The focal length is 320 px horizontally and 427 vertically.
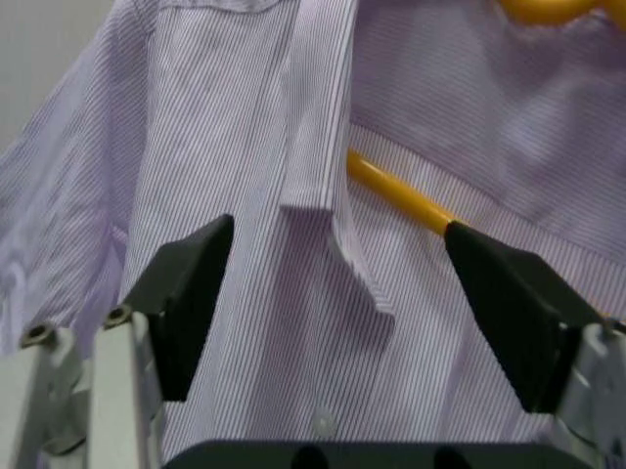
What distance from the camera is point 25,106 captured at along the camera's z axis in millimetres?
381

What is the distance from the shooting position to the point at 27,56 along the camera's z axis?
38.0 centimetres

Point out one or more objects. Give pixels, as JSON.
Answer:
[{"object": "yellow hanger", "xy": [397, 193]}]
